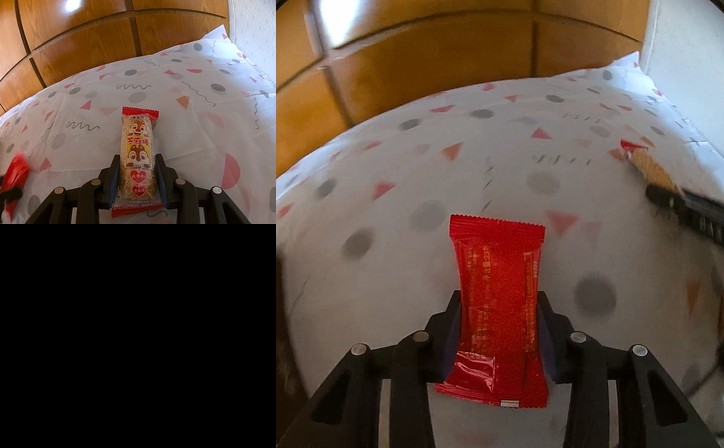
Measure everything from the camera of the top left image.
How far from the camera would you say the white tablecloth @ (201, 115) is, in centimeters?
roughly 15.5 centimeters
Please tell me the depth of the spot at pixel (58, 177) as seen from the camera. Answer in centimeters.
roughly 11.3 centimeters
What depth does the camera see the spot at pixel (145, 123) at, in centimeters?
roughly 12.9 centimeters
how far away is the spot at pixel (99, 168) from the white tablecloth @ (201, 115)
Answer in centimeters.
roughly 14.5 centimeters
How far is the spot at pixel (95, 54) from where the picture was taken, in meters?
roughly 0.366 meters
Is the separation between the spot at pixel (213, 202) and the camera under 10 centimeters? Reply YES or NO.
YES
